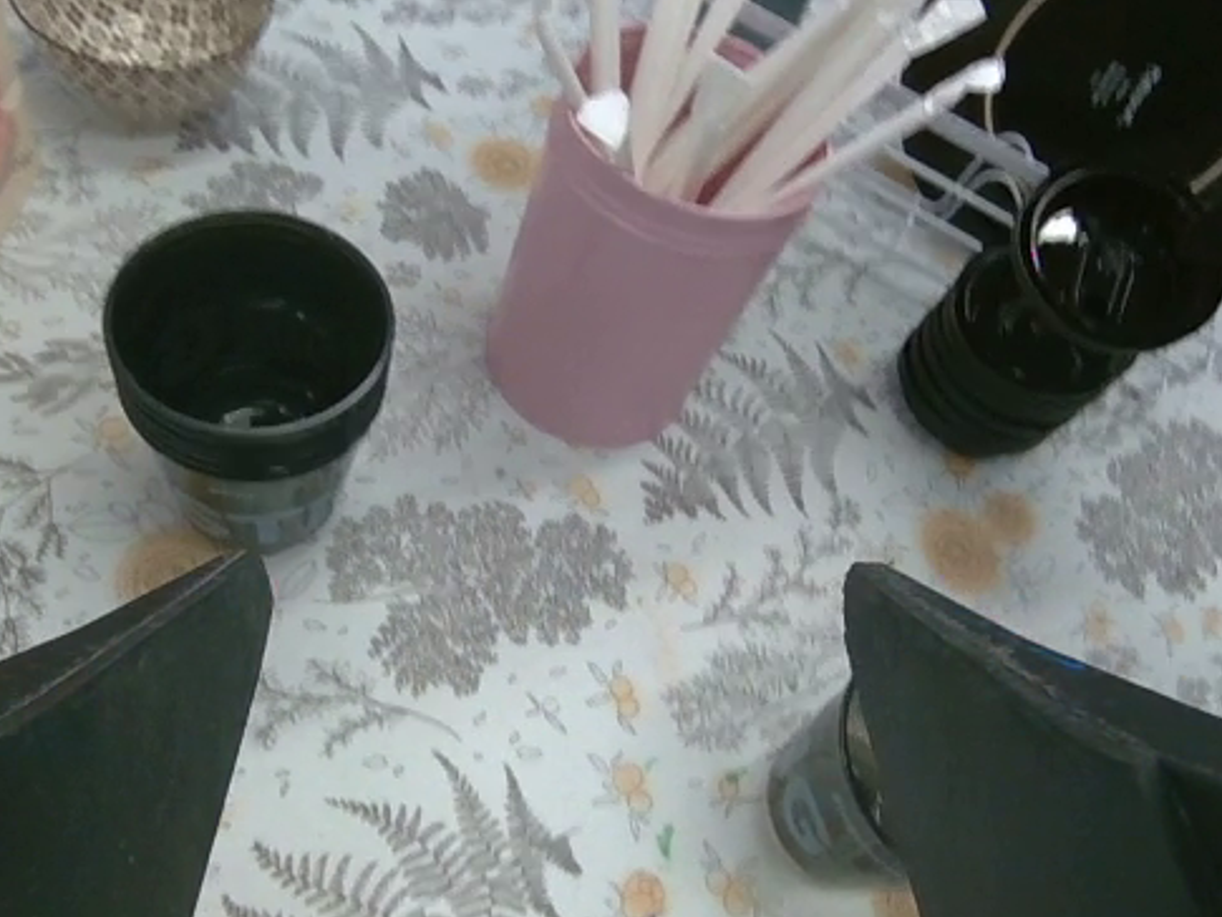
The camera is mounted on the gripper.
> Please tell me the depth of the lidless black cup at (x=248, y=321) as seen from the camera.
The lidless black cup at (x=248, y=321) appears at a camera distance of 36.1 centimetres.
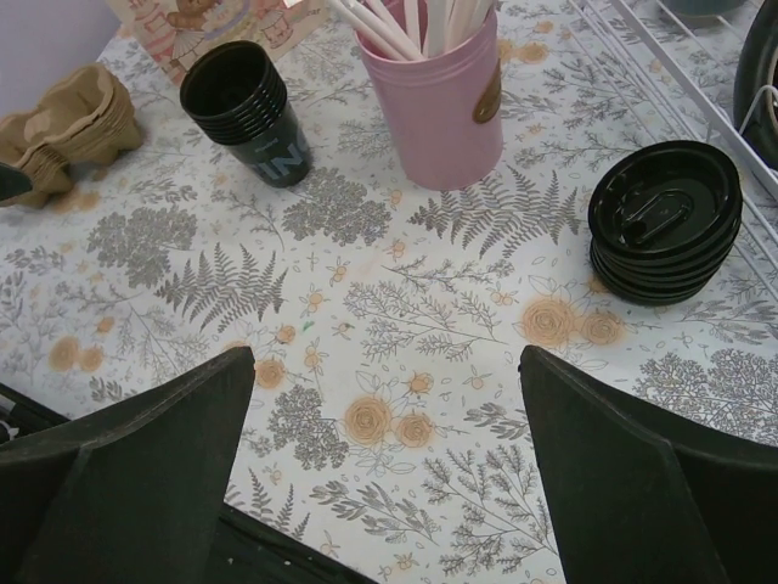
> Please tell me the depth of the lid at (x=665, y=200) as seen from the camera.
The lid at (x=665, y=200) appears at a camera distance of 32.6 centimetres.
